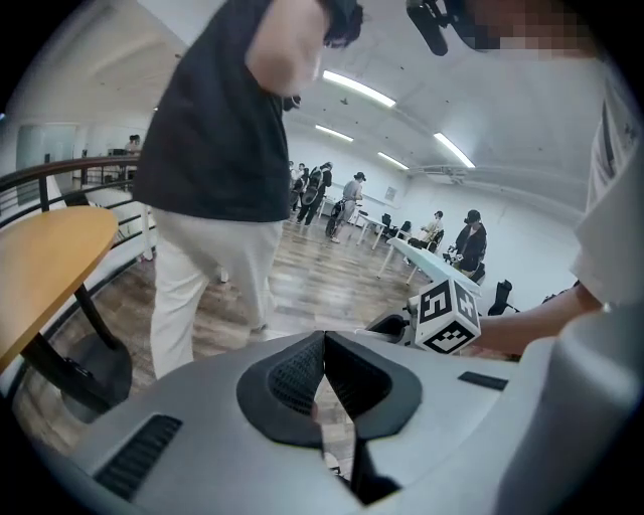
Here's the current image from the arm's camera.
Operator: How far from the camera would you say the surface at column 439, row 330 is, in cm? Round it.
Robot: I'd estimate 14 centimeters.
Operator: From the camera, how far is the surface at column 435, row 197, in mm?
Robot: The depth is 4443 millimeters.
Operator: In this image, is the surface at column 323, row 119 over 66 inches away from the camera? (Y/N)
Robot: Y.
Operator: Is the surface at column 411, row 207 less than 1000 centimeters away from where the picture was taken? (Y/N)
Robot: Y.
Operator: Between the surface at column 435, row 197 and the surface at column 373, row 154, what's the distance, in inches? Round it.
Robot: They're about 110 inches apart.
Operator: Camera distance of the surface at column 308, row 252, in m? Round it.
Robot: I'd estimate 2.53 meters.
